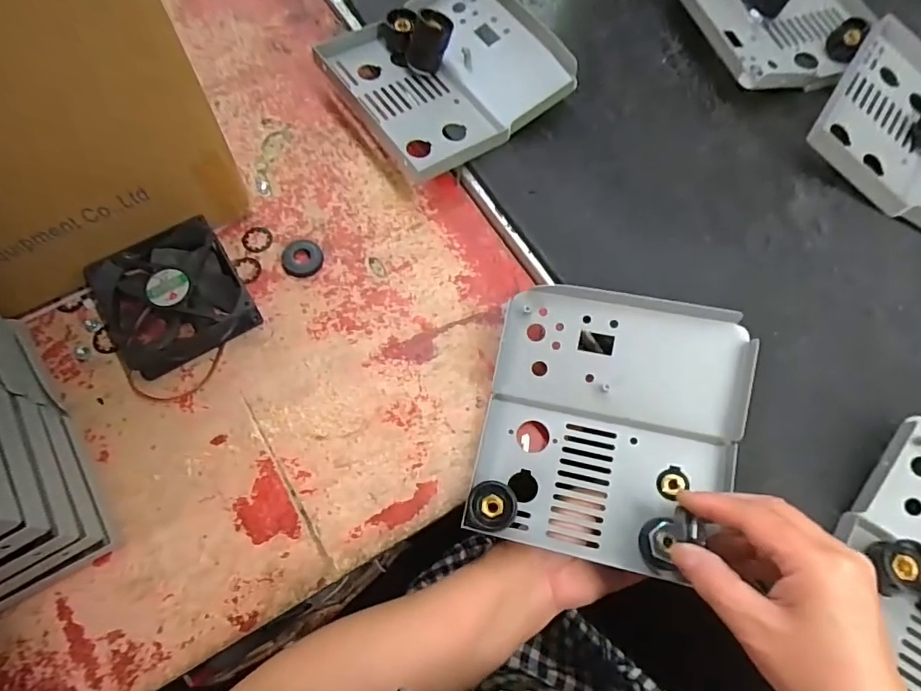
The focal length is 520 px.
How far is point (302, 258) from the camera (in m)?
0.397
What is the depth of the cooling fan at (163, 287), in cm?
37.4
